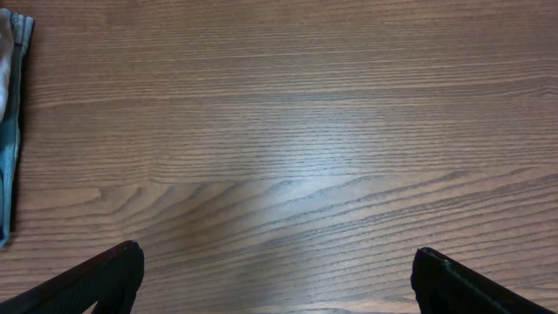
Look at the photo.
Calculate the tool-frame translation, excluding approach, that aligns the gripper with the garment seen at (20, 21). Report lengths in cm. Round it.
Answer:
You'd move 26 centimetres to the left and 7 centimetres up.
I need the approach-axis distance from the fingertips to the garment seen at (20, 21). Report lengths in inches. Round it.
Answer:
10 inches ahead.
